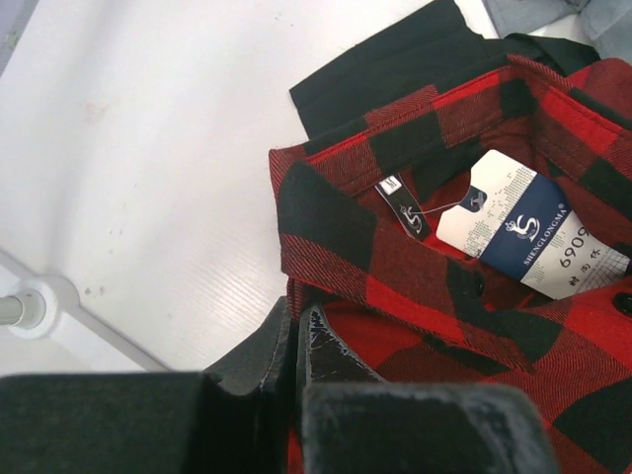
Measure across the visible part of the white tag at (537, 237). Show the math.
Actual span ≈ 4.4 cm
Opposite edges: (515, 278), (562, 193)
Span in pixels = √((562 - 515)² + (278 - 193)²) = 97 px
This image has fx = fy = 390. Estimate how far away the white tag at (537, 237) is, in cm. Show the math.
Distance from the camera = focal length · actual span / span in pixels = 390 · 4.4 / 97 = 17.7 cm
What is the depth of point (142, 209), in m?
0.363
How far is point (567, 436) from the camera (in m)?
0.139
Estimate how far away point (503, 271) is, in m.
0.184
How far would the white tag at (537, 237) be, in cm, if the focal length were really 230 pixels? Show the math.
Distance from the camera = focal length · actual span / span in pixels = 230 · 4.4 / 97 = 10.4 cm
